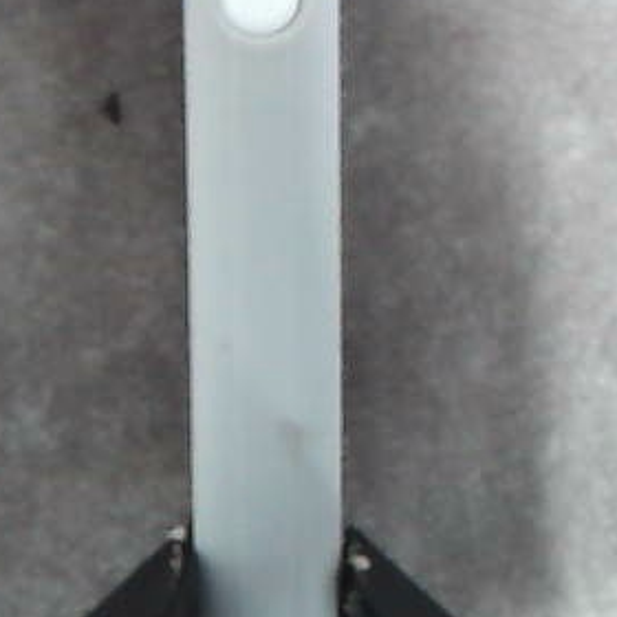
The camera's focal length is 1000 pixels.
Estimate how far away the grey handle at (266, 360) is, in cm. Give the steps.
Actual size ≈ 1.7 cm
Edge pixels: (189, 362), (339, 360)
Apparent size = √((339 − 189)² + (362 − 360)²) = 150 px
Distance = focal length × actual size / apparent size = 1000 × 1.7 / 150 = 11.3 cm
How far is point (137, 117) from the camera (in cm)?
13.5
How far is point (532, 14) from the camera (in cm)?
14.3
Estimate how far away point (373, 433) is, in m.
0.137
